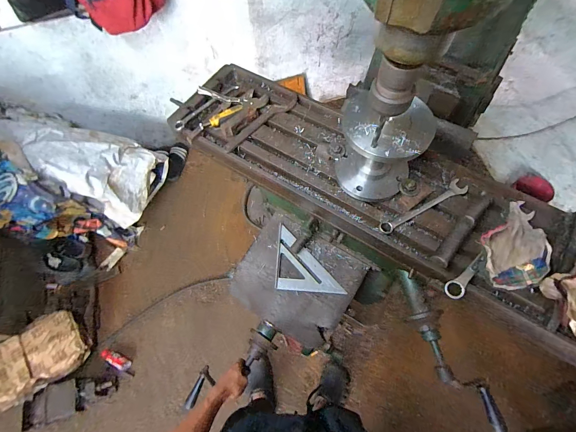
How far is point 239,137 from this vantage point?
2.406 feet

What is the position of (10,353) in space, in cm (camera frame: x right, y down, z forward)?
(-116.6, 57.6, 122.9)

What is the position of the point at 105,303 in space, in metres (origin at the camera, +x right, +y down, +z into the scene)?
(-0.947, 0.454, 1.516)

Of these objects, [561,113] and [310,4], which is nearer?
[561,113]

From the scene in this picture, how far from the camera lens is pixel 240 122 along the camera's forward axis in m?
0.740

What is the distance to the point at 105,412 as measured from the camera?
133.6 centimetres

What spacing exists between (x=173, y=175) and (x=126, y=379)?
3.616 feet

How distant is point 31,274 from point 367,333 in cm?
162.6

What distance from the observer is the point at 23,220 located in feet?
4.213

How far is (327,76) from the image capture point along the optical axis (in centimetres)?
181.9

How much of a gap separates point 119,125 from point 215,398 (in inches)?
64.94

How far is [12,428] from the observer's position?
1229 mm

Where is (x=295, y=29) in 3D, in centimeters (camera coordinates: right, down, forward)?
(4.2, -98.4, 154.4)

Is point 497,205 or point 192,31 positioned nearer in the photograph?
point 497,205

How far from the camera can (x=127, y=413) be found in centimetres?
135.1

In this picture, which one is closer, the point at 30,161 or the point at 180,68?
the point at 30,161

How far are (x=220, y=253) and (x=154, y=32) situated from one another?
1112mm

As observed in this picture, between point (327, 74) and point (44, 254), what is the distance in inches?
71.57

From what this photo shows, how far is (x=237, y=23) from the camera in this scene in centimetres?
142.5

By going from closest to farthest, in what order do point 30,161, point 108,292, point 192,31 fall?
point 30,161
point 192,31
point 108,292

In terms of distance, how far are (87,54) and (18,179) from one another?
0.624 metres

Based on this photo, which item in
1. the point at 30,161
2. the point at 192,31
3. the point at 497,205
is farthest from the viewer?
the point at 192,31

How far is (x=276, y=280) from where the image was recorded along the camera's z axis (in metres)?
0.734
